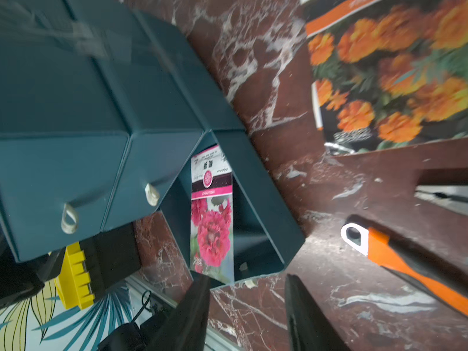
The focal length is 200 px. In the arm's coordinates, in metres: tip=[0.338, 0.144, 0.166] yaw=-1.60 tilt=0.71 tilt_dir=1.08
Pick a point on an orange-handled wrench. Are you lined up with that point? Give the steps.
Orange-handled wrench: at (409, 263)
Spot straight below the gripper: (334, 202)
Gap right in the picture ≈ 0.068 m
Gap up in the picture ≈ -0.036 m
Picture right, in the arm's axes = (cos(yaw), sin(yaw)) = (cos(-1.60), sin(-1.60)) = (-0.029, -1.000)
Picture up, in the arm's axes = (-sin(yaw), cos(yaw)) = (1.000, -0.029)
Move = gap right × picture right + gap up × picture up = 0.068 × (-0.029, -1.000) + (-0.036) × (1.000, -0.029) = (-0.038, -0.067) m
Goal = tip + move = (0.338, 0.144) + (-0.038, -0.067) = (0.300, 0.077) m
Distance to move = √((-0.038)² + (-0.067)²) = 0.077 m
Lined up (within 0.02 m)? 0.077 ≥ 0.02, so no
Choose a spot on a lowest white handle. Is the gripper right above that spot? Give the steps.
Lowest white handle: at (68, 227)
Spot straight below the gripper: (334, 202)
Gap right in the picture ≈ -0.179 m
Gap up in the picture ≈ -0.010 m
Picture right, in the arm's axes = (cos(yaw), sin(yaw)) = (cos(-1.60), sin(-1.60)) = (-0.029, -1.000)
Picture up, in the arm's axes = (-sin(yaw), cos(yaw)) = (1.000, -0.029)
Move = gap right × picture right + gap up × picture up = -0.179 × (-0.029, -1.000) + (-0.010) × (1.000, -0.029) = (-0.005, 0.179) m
Goal = tip + move = (0.338, 0.144) + (-0.005, 0.179) = (0.333, 0.323) m
Distance to move = √((-0.005)² + 0.179²) = 0.179 m
Lined up (within 0.02 m)? 0.179 ≥ 0.02, so no
